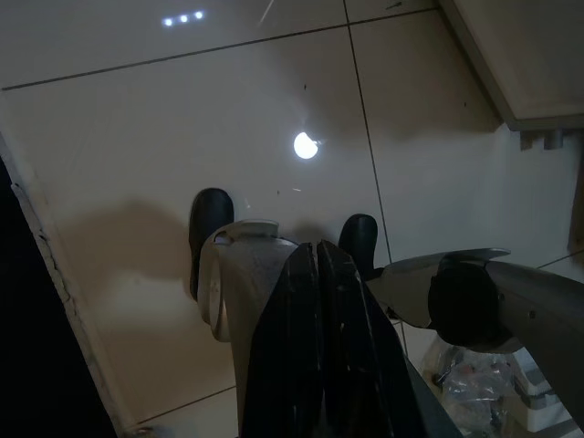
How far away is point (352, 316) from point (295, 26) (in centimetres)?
60.0

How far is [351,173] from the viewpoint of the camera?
64.9 centimetres

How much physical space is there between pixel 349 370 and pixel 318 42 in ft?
2.009

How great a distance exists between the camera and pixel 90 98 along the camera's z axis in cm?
52.3

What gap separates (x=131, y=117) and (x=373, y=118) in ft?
1.275

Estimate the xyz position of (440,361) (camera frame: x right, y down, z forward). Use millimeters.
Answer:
(270, 269, 692)

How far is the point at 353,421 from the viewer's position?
2.56 inches

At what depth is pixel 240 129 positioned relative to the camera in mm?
584

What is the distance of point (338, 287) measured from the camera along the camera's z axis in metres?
0.080

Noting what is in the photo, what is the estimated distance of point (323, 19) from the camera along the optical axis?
0.590 m

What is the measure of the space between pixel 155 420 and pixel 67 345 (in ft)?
0.618

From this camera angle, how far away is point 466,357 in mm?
704

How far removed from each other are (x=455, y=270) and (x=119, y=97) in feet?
1.636

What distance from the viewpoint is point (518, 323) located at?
11.65 inches

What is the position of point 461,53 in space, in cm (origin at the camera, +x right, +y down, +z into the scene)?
(29.6, -29.5, 66.3)

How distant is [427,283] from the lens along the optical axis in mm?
402

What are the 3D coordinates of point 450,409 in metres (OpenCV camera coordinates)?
(0.297, 0.368, 0.711)
